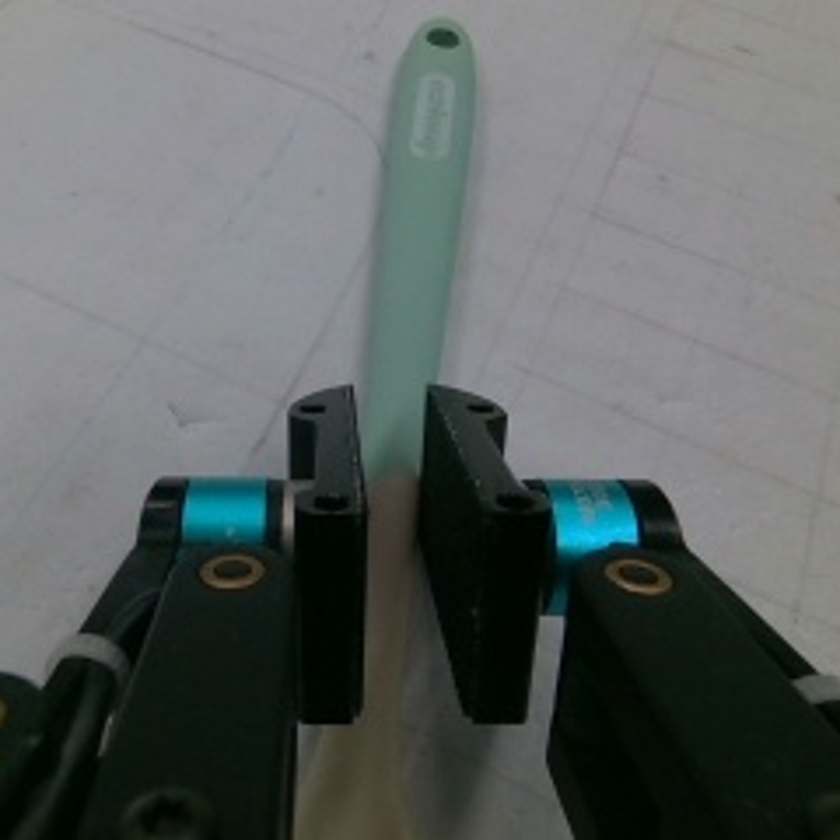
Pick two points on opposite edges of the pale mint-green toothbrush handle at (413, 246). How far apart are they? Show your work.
Physical size ≈ 1.3 cm
Endpoints: (381, 243), (454, 252)
Apparent size = √((454 - 381)² + (252 - 243)²) = 74 px
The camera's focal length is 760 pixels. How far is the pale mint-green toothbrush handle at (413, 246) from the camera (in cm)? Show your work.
Distance from the camera = focal length · physical size / apparent size = 760 · 1.3 / 74 = 13.4 cm
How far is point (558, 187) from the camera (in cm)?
14.4
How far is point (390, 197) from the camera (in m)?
0.138
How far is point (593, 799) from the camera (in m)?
0.067
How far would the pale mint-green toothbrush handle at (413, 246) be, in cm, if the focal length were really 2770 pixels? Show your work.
Distance from the camera = focal length · physical size / apparent size = 2770 · 1.3 / 74 = 48.7 cm
